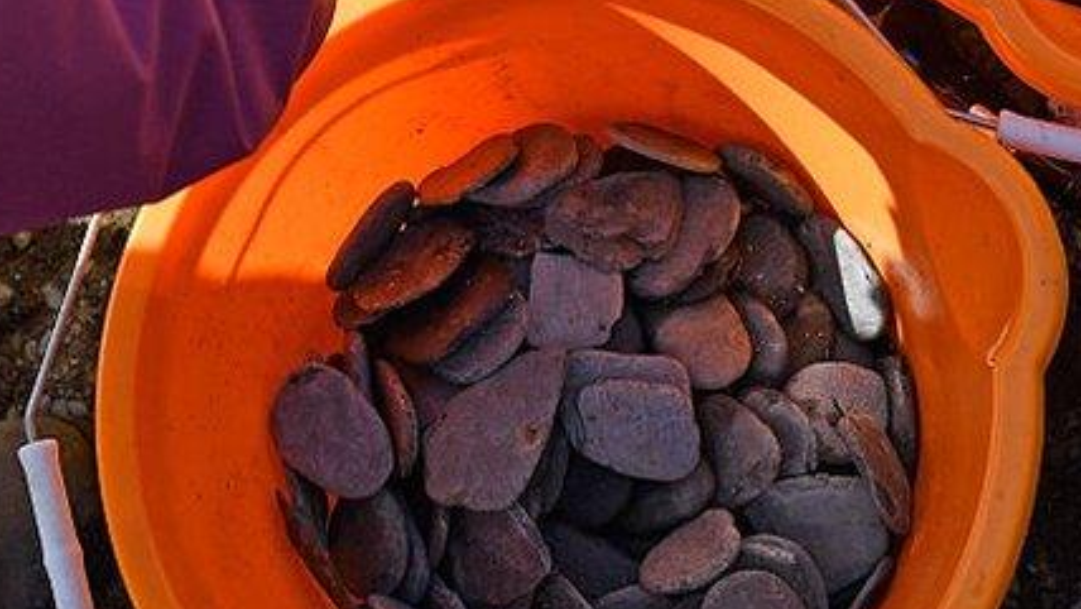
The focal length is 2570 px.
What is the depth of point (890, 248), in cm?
91.1
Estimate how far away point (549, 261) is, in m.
0.910
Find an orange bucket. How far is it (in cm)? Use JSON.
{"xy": [582, 74], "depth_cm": 93.4}
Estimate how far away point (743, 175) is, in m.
0.928
